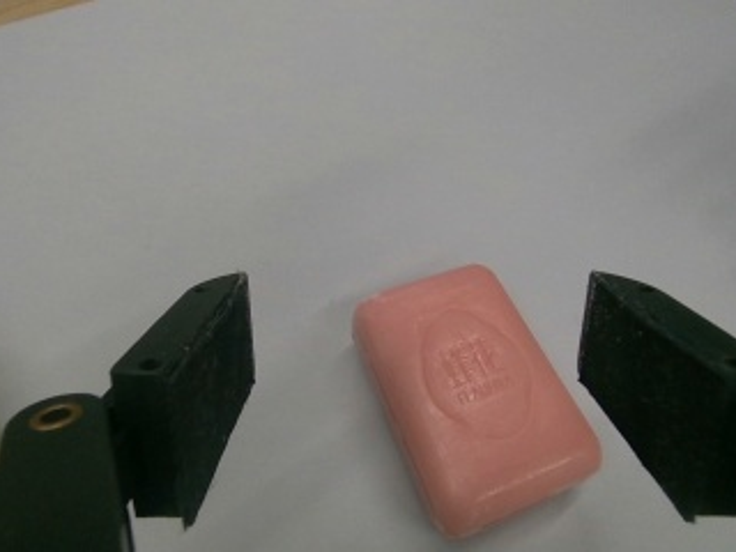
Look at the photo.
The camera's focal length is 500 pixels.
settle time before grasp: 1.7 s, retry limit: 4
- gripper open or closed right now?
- It's open, with its jaws apart and nothing gripped.
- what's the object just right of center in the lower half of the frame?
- a bar of soap
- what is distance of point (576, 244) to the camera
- 21.7 cm
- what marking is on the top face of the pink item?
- an oval with embossed characters
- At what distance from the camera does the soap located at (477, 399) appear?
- 14.8 cm
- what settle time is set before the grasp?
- The settle time is set to 1.7 s.
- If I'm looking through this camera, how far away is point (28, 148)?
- 23.4 cm
